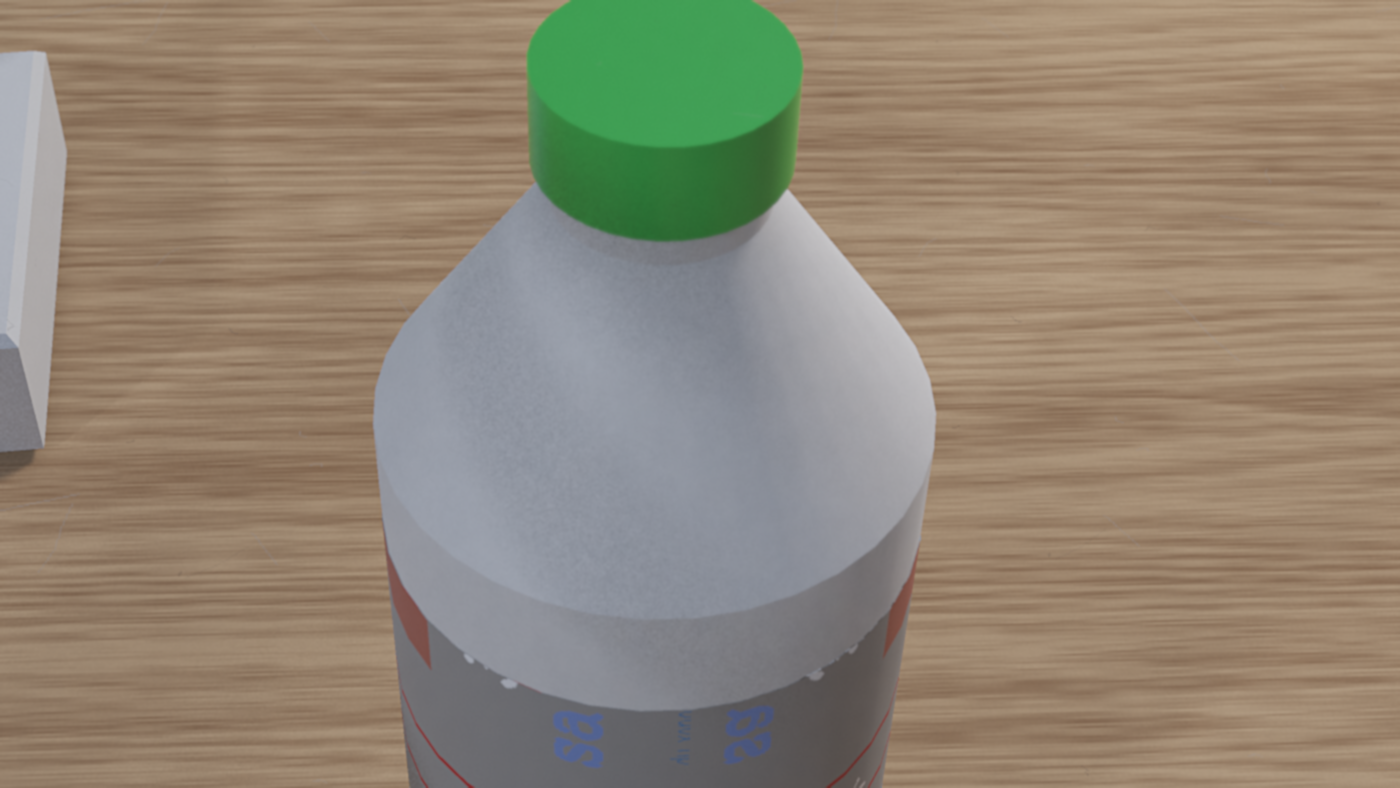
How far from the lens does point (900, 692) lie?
39.9 cm

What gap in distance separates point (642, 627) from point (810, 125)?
0.27 m

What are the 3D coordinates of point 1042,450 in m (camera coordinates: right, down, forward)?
(0.068, 0.011, 0.442)

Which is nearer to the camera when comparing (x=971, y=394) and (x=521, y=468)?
(x=521, y=468)

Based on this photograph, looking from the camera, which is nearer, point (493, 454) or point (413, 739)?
point (493, 454)

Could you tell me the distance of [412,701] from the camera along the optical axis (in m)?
0.30

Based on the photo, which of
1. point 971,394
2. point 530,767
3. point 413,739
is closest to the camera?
point 530,767

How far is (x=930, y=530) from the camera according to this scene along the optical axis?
0.43 meters

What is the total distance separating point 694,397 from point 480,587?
3.5 cm

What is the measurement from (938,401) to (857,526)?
19.2cm

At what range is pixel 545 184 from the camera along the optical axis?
0.24 metres

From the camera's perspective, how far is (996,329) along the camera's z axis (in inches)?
18.37

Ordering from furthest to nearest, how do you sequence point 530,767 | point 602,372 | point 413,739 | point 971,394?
1. point 971,394
2. point 413,739
3. point 530,767
4. point 602,372

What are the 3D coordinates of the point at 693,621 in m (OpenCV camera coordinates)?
(-0.001, 0.026, 0.255)

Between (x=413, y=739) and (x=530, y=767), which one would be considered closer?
(x=530, y=767)

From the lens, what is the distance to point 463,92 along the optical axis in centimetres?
51.7

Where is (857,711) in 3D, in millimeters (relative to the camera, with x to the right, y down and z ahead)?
(20, 41, 288)

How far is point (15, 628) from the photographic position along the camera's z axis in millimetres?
403

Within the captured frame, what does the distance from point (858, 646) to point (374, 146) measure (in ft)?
0.85

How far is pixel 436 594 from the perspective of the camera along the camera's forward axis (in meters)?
0.27

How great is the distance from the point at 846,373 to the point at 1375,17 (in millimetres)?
338

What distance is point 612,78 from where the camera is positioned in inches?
9.44

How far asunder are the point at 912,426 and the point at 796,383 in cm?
2.3
